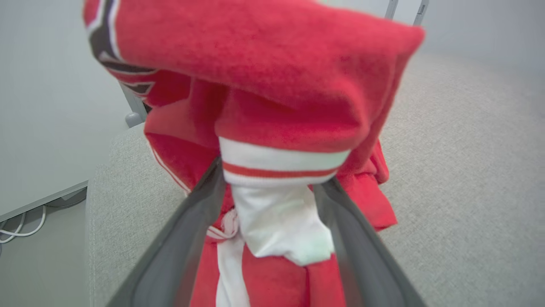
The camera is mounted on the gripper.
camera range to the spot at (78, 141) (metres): 0.526
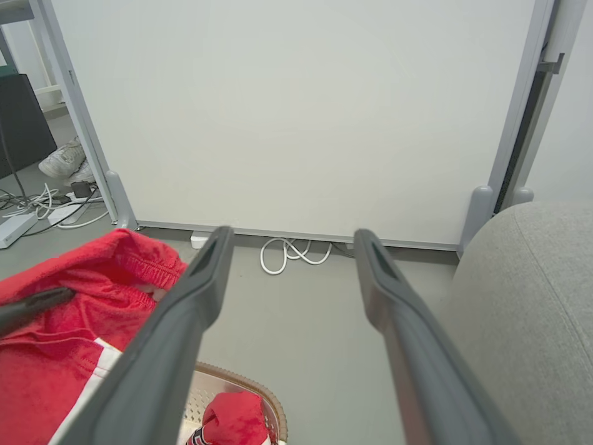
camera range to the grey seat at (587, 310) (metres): 0.243
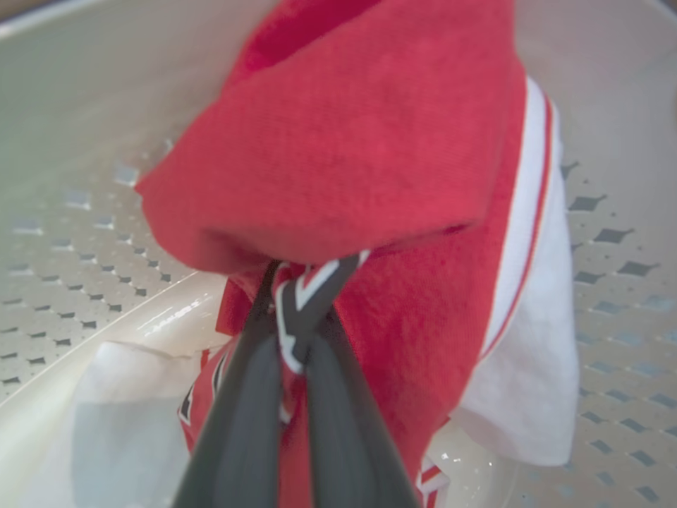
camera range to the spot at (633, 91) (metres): 0.083
